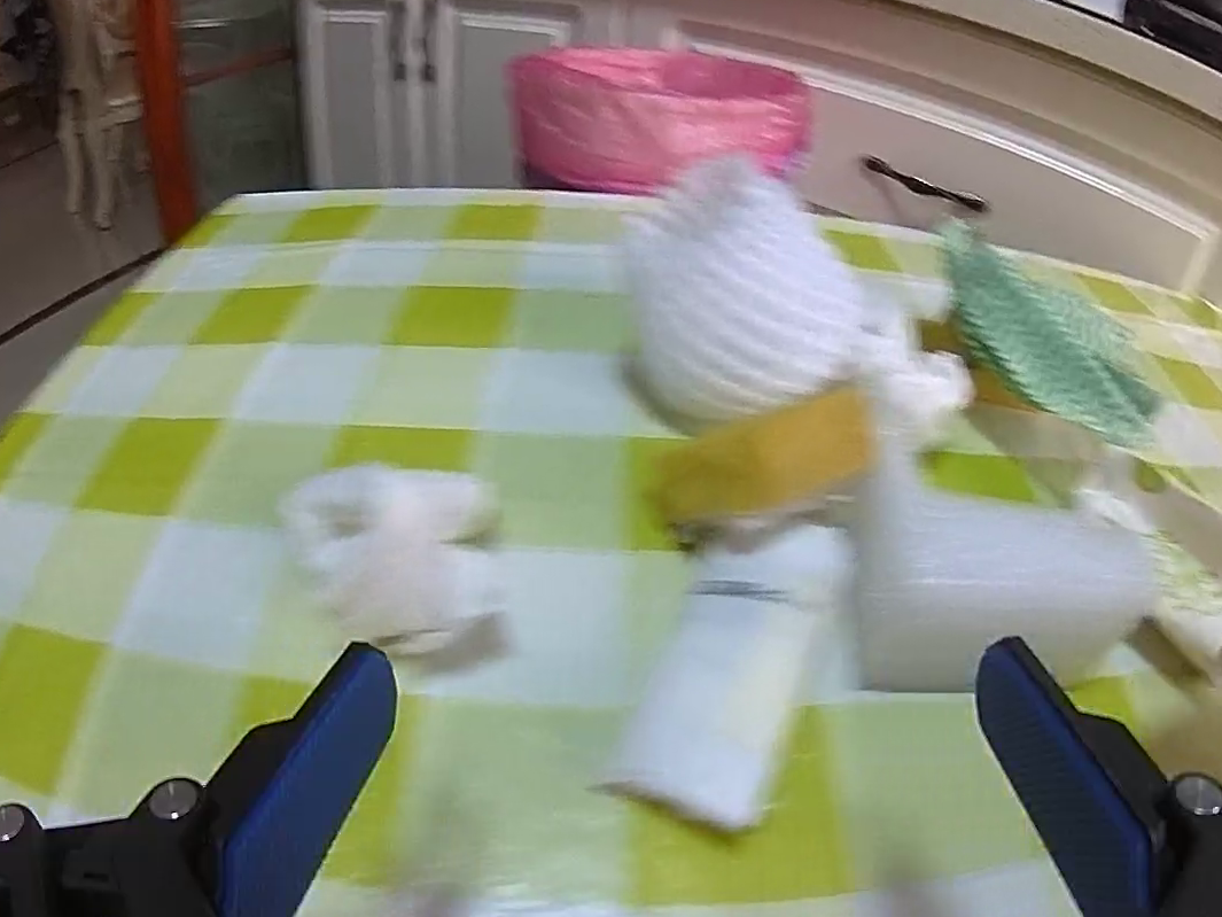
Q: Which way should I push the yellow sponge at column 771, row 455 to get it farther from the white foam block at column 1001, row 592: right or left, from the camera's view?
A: left
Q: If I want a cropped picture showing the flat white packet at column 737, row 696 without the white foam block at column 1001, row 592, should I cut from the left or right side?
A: right
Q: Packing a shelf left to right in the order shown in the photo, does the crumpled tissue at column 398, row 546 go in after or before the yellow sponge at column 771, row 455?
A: before
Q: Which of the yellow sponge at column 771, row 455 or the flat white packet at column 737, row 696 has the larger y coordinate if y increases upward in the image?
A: the yellow sponge
